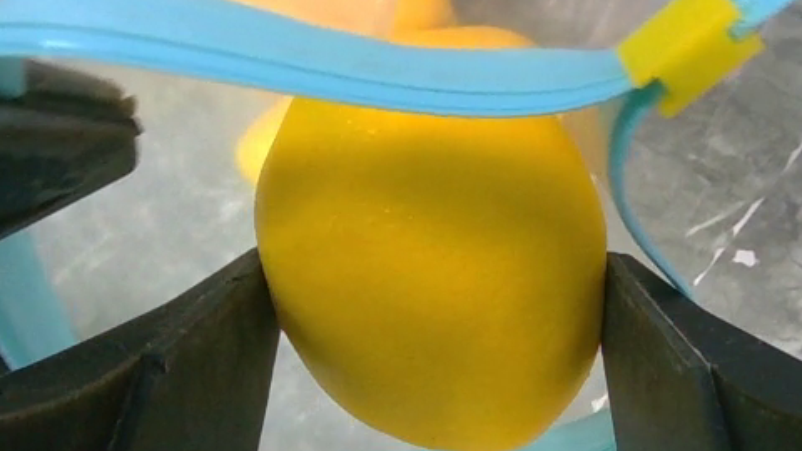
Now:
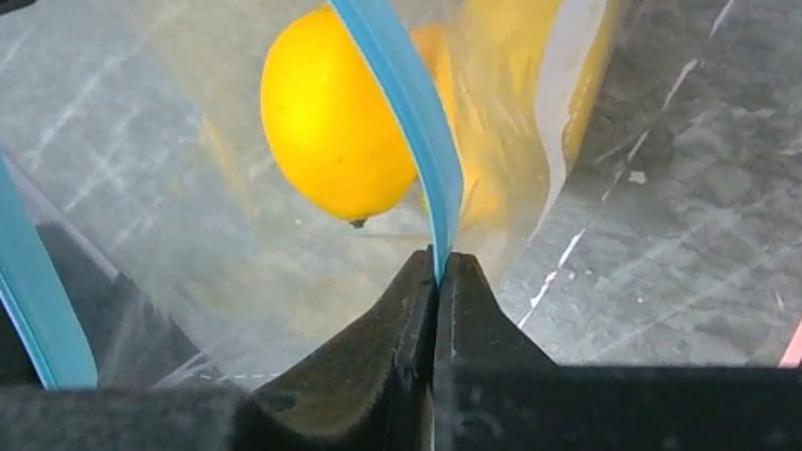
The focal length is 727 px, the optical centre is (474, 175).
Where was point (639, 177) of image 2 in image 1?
[747, 258]
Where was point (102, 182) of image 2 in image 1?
hidden
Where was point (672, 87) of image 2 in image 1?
[799, 143]
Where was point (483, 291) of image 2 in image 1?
on the gripper
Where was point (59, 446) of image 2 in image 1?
on the gripper
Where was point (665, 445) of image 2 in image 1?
on the gripper
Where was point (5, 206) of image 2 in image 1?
moved
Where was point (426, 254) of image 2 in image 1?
moved
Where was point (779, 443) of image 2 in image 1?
on the gripper
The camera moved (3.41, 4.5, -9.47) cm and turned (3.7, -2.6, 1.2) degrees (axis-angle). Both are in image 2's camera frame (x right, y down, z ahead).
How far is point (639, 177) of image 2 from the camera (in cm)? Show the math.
In image 1: (747, 258)
Lens distortion: small
Corrected for the turn = (747, 258) rotated by (-3.7, 2.6, -1.2) degrees = (790, 302)
Disparity in x = 790 − 639 = 151 px
Pixels from centre = 790 − 474 = 316 px
Depth = (focal length × move right − pixels from centre × move ahead) ÷ disparity = (727 × 3.41 − 316 × (-9.47)) ÷ 151 = (2479.07 − (-2992.52)) ÷ 151 = 5471.59 ÷ 151 = 36.2 cm
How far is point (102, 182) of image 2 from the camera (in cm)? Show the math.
In image 1: hidden, so can't triangulate
Estimated depth ≈ 51.8 cm
